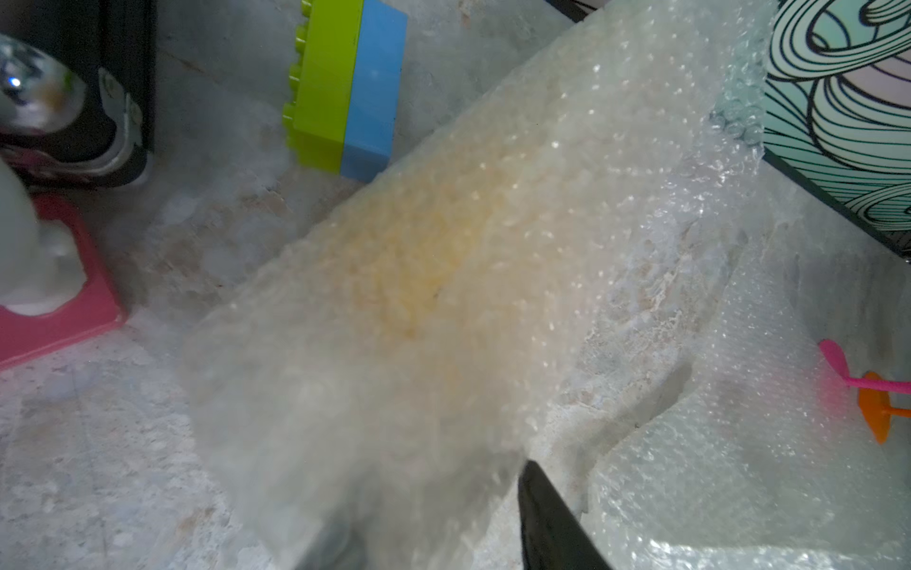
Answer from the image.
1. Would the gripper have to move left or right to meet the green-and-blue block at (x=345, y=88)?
left
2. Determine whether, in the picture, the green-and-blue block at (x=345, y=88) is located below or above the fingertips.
above
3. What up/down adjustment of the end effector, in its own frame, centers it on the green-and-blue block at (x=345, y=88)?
9.8 centimetres up
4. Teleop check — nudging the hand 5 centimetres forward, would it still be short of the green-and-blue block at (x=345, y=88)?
yes
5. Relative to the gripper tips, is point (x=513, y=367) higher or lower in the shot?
higher
